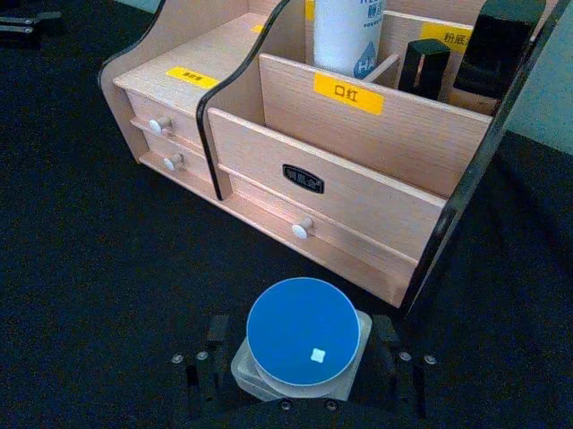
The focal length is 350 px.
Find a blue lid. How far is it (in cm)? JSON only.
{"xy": [303, 325], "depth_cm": 16.4}
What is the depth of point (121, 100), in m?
0.30
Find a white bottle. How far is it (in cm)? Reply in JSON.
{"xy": [346, 24], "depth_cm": 21.0}
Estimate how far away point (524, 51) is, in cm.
17.4
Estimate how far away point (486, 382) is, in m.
0.19
